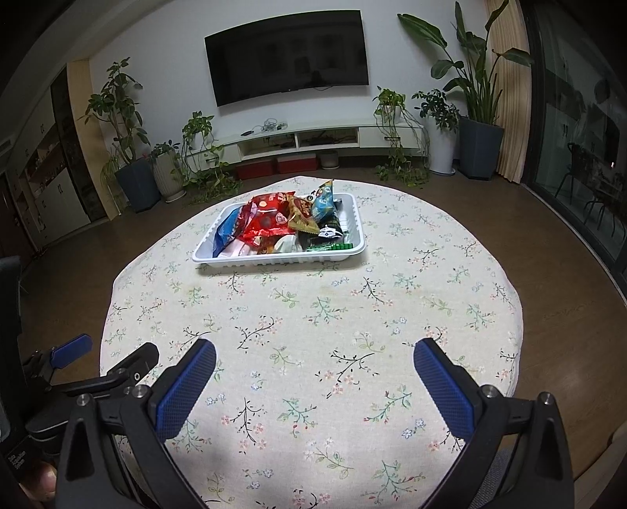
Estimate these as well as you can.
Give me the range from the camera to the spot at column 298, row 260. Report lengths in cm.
Approx. 35.3 centimeters.
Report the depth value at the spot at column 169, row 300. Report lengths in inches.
Approx. 13.1 inches.
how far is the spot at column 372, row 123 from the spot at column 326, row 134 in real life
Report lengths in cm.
Approx. 46.4 centimeters.
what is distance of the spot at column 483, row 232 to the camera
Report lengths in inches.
Approx. 47.5 inches.
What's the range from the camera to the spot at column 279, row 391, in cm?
Approx. 21.9 centimeters.
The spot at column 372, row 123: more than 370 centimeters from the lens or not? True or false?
False.
